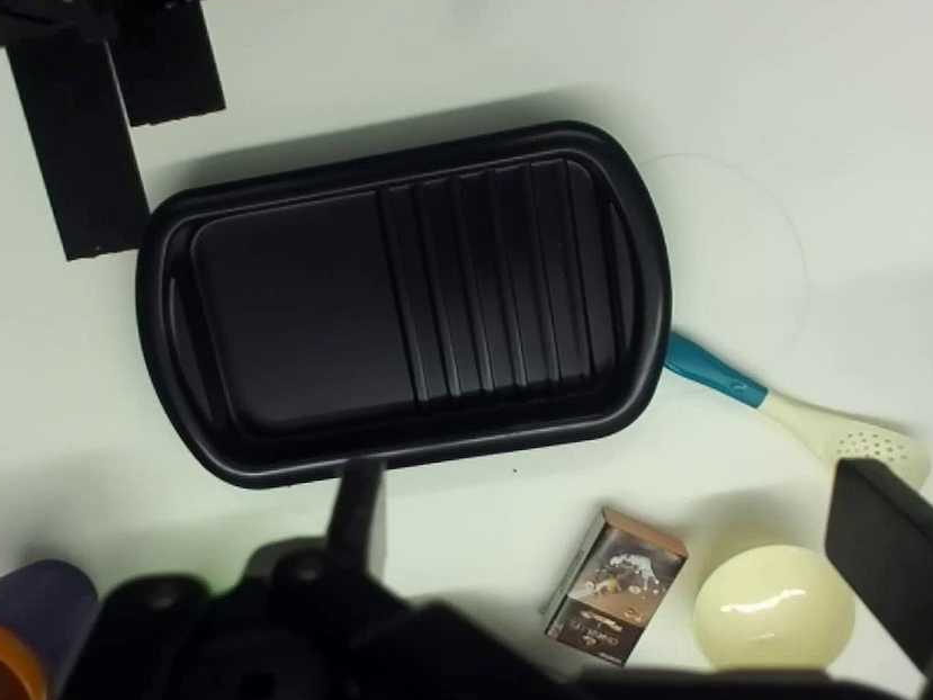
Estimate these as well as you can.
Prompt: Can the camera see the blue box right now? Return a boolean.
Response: False

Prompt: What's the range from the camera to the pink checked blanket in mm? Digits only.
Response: No pink checked blanket in view.

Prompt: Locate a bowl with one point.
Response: column 773, row 625

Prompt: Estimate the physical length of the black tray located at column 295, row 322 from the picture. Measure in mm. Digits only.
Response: 260

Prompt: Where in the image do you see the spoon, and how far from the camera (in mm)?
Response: column 830, row 429, 423 millimetres

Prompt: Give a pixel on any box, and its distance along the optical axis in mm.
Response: column 617, row 585, 437 millimetres

